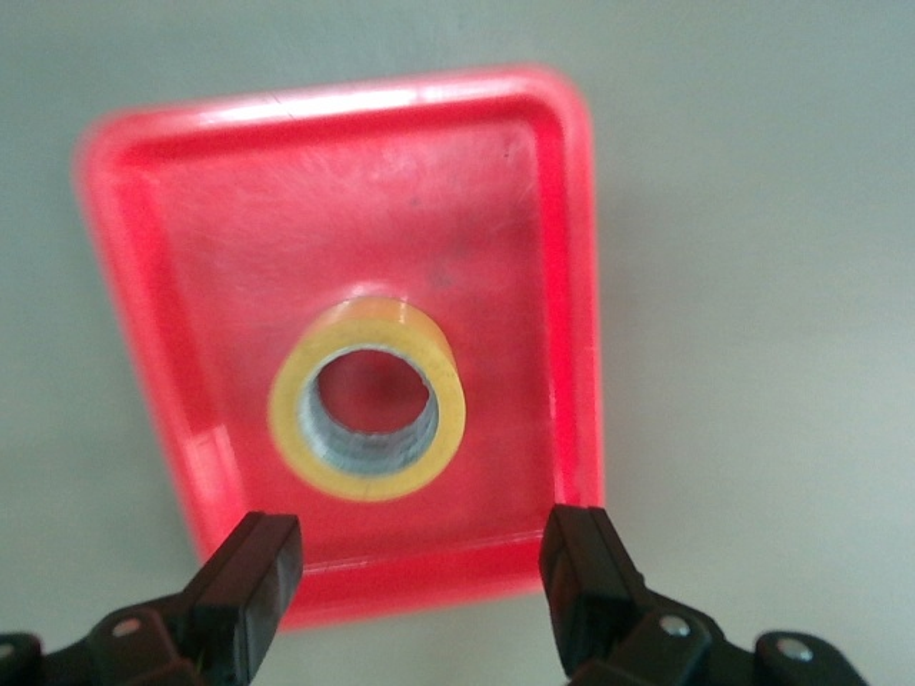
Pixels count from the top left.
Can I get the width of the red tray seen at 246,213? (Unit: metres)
Something like 0.264m.
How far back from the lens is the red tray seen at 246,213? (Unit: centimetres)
I'd say 31.6cm.
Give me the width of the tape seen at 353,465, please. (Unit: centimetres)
The tape seen at 353,465: about 11.0cm.
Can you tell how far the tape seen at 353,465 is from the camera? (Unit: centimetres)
About 33.5cm from the camera.
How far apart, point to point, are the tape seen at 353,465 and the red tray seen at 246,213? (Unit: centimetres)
Roughly 16.0cm in a straight line.
